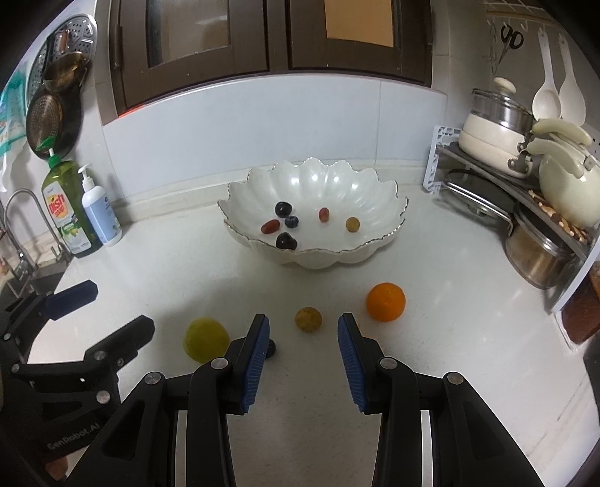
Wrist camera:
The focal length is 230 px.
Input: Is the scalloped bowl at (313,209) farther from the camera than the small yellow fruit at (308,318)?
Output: Yes
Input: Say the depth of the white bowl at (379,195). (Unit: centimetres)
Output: 37.1 cm
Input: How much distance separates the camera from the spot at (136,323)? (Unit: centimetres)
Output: 10.5 cm
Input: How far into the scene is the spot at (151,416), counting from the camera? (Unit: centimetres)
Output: 4.6 cm
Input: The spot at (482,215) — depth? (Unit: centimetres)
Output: 41.1 cm
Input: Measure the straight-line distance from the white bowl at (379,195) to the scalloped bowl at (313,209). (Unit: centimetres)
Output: 12.1 cm
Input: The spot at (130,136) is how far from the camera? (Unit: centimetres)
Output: 32.8 cm
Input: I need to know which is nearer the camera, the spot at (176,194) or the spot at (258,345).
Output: The spot at (258,345)
